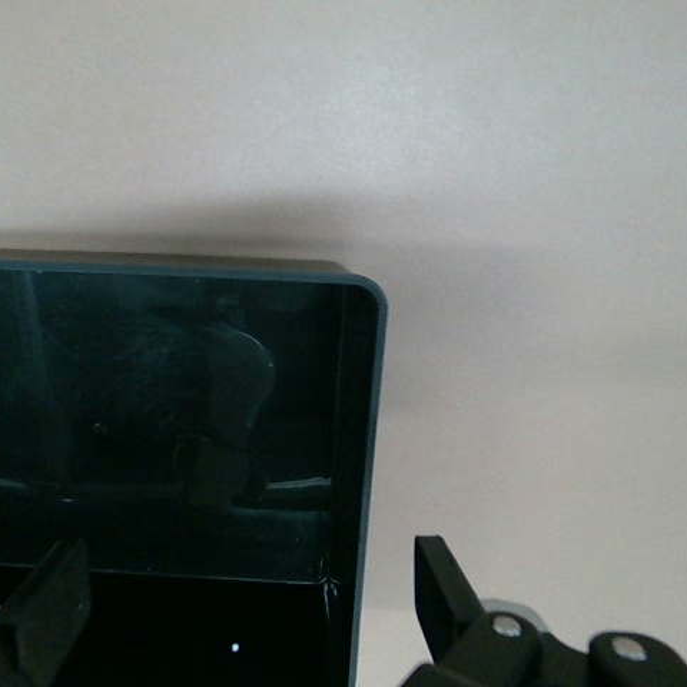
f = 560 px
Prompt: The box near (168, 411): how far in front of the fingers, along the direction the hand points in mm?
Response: Approximately 190 millimeters.

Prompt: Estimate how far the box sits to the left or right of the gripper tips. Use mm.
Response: Roughly 64 millimeters to the left.

